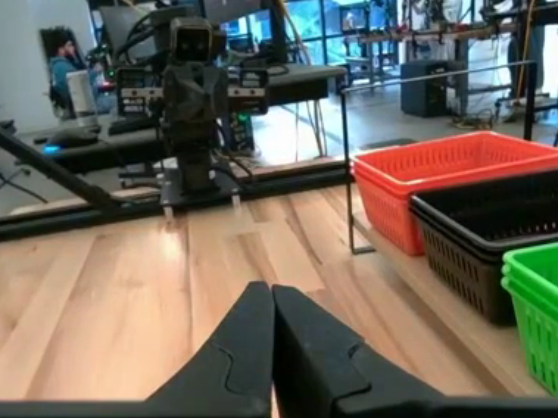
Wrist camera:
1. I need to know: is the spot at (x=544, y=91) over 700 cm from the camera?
No
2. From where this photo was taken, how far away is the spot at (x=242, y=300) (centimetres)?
9.6 cm
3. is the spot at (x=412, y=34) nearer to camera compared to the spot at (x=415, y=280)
No
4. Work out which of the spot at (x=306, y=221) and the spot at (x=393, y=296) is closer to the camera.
The spot at (x=393, y=296)
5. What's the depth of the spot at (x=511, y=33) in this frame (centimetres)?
424.1 cm
